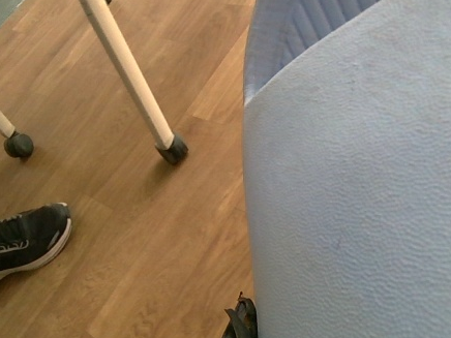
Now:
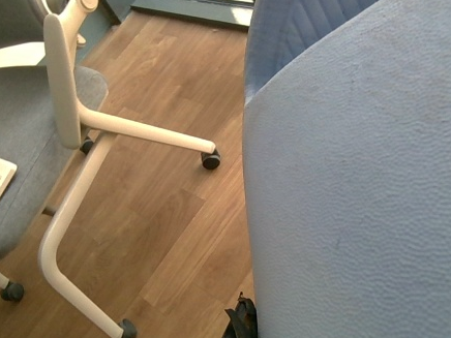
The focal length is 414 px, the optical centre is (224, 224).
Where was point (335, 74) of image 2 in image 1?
on the gripper
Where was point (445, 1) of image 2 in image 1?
on the gripper
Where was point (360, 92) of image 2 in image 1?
on the gripper
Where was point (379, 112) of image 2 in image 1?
on the gripper
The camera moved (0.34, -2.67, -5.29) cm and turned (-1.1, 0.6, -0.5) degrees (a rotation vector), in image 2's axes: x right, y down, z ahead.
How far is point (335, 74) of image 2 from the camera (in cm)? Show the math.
Same point in image 1: it moves with the camera, so can't triangulate
Estimated depth ≈ 7.0 cm
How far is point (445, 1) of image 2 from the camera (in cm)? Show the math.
Same point in image 1: it moves with the camera, so can't triangulate
Estimated depth ≈ 6.2 cm
